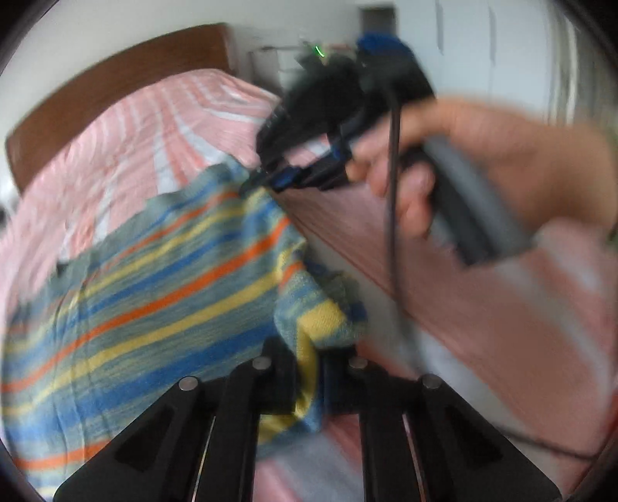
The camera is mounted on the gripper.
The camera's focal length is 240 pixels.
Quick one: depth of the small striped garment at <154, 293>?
0.132 m.
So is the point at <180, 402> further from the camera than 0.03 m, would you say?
Yes.
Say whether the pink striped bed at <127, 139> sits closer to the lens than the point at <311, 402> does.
No.
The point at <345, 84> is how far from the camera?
0.122 m.
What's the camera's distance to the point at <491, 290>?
0.121 m.
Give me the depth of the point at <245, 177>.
0.228 m.
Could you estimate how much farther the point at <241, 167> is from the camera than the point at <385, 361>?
0.142 m.
